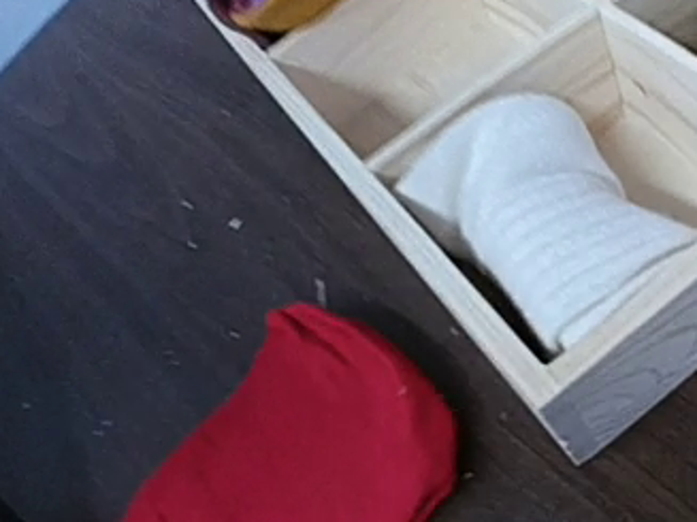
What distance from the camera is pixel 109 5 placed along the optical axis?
0.477 metres

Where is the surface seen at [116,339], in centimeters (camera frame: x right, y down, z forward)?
(-9.6, 3.0, 28.8)

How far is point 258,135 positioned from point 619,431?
200mm

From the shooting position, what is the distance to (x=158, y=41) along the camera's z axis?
407 mm

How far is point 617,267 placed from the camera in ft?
0.495

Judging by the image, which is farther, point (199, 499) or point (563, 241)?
point (199, 499)

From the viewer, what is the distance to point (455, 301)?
6.45 inches

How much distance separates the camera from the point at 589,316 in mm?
147

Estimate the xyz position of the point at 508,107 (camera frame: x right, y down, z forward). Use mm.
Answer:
(43, -43, 194)

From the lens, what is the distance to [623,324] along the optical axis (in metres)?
0.141

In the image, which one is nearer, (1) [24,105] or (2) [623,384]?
(2) [623,384]

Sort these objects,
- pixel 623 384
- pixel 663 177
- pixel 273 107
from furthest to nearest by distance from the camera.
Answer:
1. pixel 273 107
2. pixel 663 177
3. pixel 623 384

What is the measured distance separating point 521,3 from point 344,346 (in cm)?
13.2

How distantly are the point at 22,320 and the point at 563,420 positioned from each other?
27.2cm

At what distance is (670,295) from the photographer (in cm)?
14.0

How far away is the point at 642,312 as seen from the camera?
0.141 metres

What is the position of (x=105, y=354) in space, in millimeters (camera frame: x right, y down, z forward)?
(-101, 36, 287)

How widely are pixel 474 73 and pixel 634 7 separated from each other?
77mm

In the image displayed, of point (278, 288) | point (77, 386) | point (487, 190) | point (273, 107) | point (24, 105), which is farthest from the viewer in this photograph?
point (24, 105)

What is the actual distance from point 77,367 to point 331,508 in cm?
14.8

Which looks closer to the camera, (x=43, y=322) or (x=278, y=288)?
(x=278, y=288)

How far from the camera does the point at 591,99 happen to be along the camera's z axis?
0.690 feet

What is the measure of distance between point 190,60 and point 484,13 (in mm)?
174
